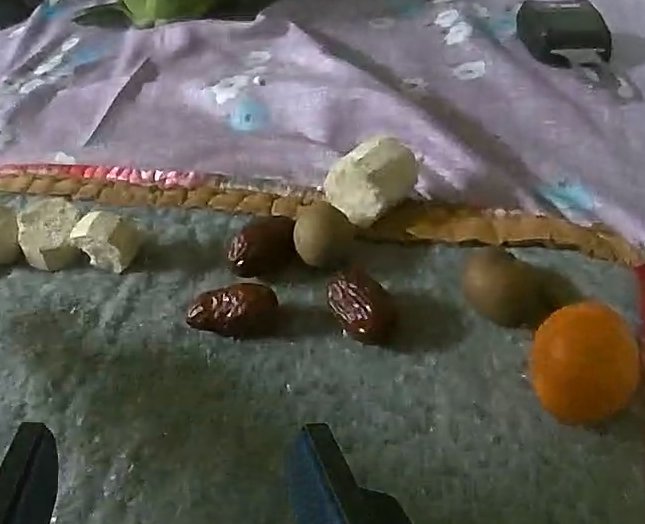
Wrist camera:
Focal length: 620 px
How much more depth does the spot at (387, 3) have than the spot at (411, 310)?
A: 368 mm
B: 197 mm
B
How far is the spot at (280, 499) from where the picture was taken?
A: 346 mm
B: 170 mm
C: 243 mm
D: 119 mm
B
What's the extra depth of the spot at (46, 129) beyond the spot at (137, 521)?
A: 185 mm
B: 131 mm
A
